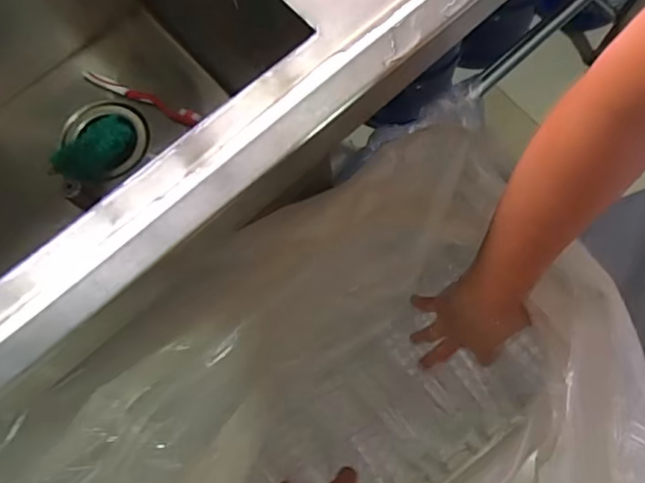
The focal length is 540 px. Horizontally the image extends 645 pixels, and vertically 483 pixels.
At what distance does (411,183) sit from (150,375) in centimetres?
29.6

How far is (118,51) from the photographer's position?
2.620 ft

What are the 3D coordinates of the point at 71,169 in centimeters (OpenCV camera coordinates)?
(-33.0, -9.5, 73.2)

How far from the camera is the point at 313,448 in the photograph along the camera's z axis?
57.1cm

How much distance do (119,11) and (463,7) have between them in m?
0.606

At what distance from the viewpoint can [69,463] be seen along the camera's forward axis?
1.290 feet

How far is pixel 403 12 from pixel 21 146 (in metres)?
0.619

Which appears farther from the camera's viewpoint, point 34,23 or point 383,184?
point 34,23

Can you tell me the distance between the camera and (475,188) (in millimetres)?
513

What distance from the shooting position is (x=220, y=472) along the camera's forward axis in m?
0.443

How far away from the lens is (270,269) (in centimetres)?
49.0

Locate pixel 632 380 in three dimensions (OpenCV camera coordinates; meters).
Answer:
(0.266, 0.119, 0.453)

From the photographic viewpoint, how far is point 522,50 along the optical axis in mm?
715

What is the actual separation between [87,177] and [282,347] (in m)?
0.404

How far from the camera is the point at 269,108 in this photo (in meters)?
0.369

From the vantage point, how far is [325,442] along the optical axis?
1.893 feet

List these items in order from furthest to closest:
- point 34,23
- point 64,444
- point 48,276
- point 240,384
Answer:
point 34,23 → point 240,384 → point 64,444 → point 48,276

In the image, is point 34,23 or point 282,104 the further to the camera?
point 34,23

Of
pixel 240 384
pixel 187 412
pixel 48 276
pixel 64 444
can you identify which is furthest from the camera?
pixel 240 384

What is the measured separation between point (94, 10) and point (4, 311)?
0.599 meters

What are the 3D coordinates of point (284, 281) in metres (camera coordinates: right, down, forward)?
(-0.034, 0.036, 0.496)

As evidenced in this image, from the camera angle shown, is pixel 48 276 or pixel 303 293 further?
pixel 303 293

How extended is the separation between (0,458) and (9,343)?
0.099m
